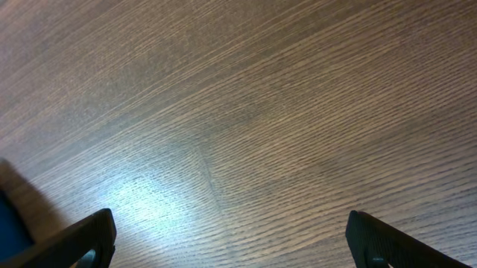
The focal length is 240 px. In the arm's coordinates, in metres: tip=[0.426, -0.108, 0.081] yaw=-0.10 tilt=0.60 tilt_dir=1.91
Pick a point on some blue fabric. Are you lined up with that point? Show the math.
Blue fabric: at (16, 238)
Spot straight below the gripper: (270, 192)
Error right in the image ~ -0.265 m
Error up in the image ~ -0.058 m
Image right, in the arm's axes = (cos(yaw), sin(yaw)) = (cos(-0.10), sin(-0.10)) = (0.995, -0.100)
Image up, in the arm's axes = (-sin(yaw), cos(yaw)) = (0.100, 0.995)
Move = error right * image right + error up * image up = -0.265 * (0.995, -0.100) + (-0.058) * (0.100, 0.995) = (-0.269, -0.031) m
New position = tip + move = (0.426, -0.108) + (-0.269, -0.031) = (0.157, -0.139) m
Length of the move = sqrt((-0.269)**2 + (-0.031)**2) = 0.271 m
Lined up (within 0.02 m)? 0.271 >= 0.02, so no
